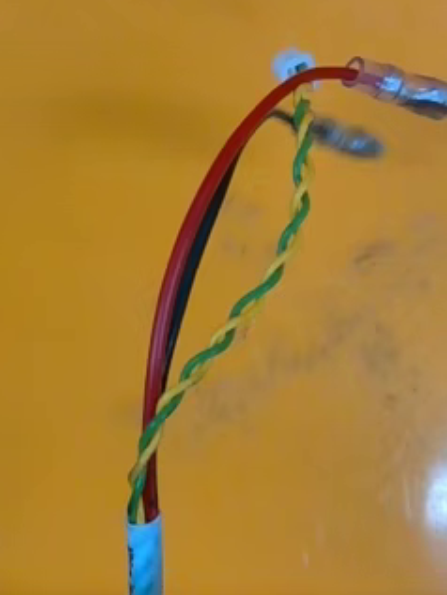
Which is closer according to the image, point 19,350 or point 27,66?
point 27,66

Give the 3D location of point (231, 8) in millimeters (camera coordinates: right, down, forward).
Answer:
(2, -65, 165)

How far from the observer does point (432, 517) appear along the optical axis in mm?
225

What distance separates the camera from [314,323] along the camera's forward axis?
19.7 cm

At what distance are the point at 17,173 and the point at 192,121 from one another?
4.4 centimetres

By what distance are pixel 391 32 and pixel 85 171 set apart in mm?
78

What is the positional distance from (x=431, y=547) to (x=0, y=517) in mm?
128

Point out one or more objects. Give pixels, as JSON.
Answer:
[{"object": "cable", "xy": [168, 325]}]

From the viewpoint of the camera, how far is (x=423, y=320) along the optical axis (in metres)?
0.200

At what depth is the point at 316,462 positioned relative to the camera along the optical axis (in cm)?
21.4

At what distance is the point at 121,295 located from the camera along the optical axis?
0.622ft

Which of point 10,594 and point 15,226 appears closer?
point 15,226

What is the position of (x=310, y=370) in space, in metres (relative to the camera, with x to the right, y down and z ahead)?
(0.023, 0.019, 0.203)

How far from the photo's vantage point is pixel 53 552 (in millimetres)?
220

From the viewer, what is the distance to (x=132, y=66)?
16.8 centimetres

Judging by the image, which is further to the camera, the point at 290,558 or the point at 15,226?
the point at 290,558

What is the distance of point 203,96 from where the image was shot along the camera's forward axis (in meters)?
0.172
